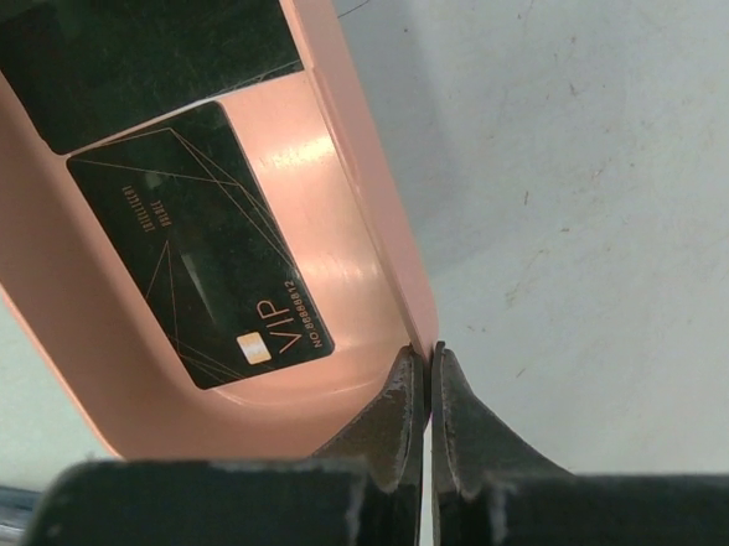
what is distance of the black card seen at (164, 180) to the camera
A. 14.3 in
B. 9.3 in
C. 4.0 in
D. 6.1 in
D. 6.1 in

